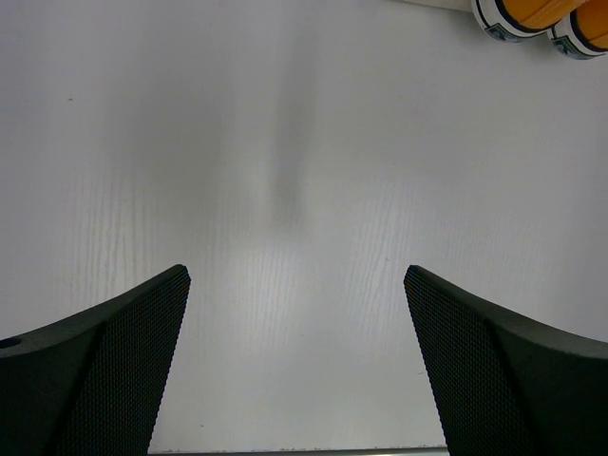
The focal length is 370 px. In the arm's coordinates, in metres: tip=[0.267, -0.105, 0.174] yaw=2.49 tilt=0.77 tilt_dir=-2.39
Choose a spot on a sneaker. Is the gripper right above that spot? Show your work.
Sneaker: pixel (511, 21)
Going straight down, the gripper lands at: (265, 228)
Offset right in the image: about 0.169 m
Offset up in the image: about 0.151 m
Image right, in the arm's axes = (cos(yaw), sin(yaw)) = (cos(2.49), sin(2.49)) = (-0.795, 0.606)
Image up, in the arm's axes = (-sin(yaw), cos(yaw)) = (-0.606, -0.795)
Move = offset right * image right + offset up * image up = 0.169 * (-0.795, 0.606) + 0.151 * (-0.606, -0.795) = (-0.226, -0.018) m
Target = tip + move = (0.267, -0.105) + (-0.226, -0.018) = (0.041, -0.123) m
Length of the move = sqrt((-0.226)^2 + (-0.018)^2) = 0.227 m
Lined up (within 0.02 m)? 0.227 >= 0.02, so no
